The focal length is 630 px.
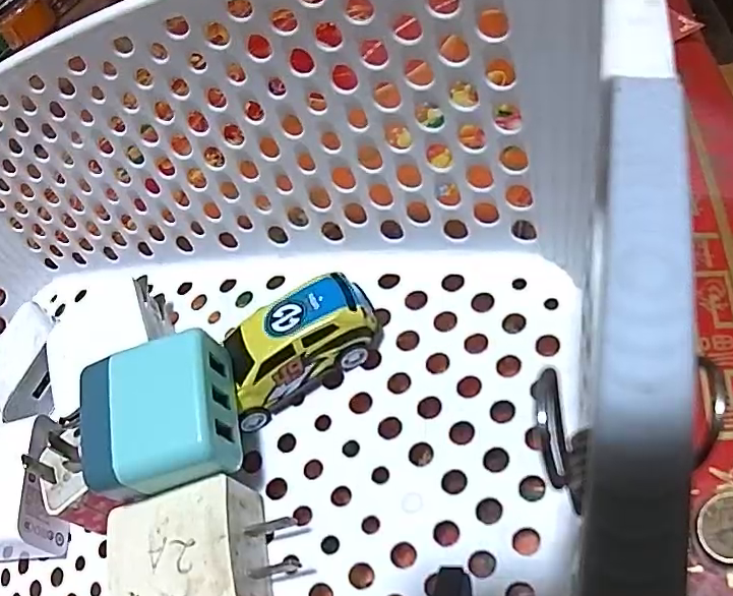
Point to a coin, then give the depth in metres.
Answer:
(728,528), 0.149 metres

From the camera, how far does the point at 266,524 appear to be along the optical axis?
193 millimetres

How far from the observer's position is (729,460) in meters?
0.162

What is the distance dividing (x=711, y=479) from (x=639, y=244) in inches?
5.19

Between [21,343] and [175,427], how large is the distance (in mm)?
130

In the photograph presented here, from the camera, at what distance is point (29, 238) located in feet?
0.954

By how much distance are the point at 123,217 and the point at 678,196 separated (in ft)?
0.823

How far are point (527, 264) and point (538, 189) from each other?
3.2 centimetres

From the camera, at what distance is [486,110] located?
0.175 meters

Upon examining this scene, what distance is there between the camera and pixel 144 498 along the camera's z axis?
18.3 cm

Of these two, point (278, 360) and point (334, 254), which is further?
point (334, 254)

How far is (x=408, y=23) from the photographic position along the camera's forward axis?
0.543ft

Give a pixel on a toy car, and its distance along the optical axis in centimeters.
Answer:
(301,345), 19.5 centimeters

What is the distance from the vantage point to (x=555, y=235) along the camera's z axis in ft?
0.650

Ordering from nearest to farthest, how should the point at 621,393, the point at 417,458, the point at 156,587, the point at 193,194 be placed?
the point at 621,393, the point at 156,587, the point at 417,458, the point at 193,194

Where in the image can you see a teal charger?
(164, 416)

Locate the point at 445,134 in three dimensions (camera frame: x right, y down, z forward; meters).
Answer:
(0.022, -0.050, 0.185)

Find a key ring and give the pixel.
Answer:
(710, 391)

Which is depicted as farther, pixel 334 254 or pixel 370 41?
pixel 334 254

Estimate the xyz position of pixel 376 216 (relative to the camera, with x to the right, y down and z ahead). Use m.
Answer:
(0.003, -0.029, 0.220)

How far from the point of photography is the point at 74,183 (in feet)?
0.851
